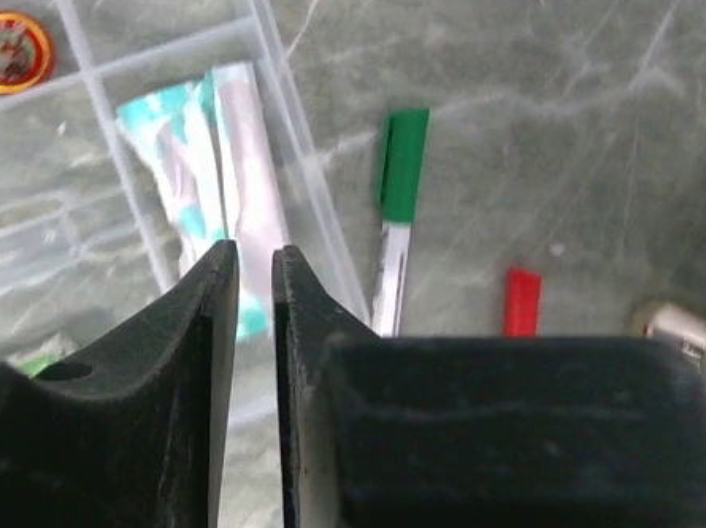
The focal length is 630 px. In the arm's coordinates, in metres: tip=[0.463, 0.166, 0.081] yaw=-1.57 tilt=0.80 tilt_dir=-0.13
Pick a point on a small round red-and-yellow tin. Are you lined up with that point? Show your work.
Small round red-and-yellow tin: pixel (8, 48)
Going straight down, the gripper lands at: (246, 214)
Error right in the image: about -0.073 m
Error up in the image: about 0.053 m
Image right, in the arm's axes = (cos(yaw), sin(yaw)) = (cos(-1.57), sin(-1.57)) = (0.001, -1.000)
Image up, in the arm's axes = (-sin(yaw), cos(yaw)) = (1.000, 0.001)
Move = error right * image right + error up * image up = -0.073 * (0.001, -1.000) + 0.053 * (1.000, 0.001) = (0.053, 0.073) m
Goal = tip + move = (0.463, 0.166) + (0.053, 0.073) = (0.516, 0.239) m
Length of the move = sqrt(0.053^2 + 0.073^2) = 0.090 m
Lined up (within 0.02 m)? 0.090 >= 0.02, so no
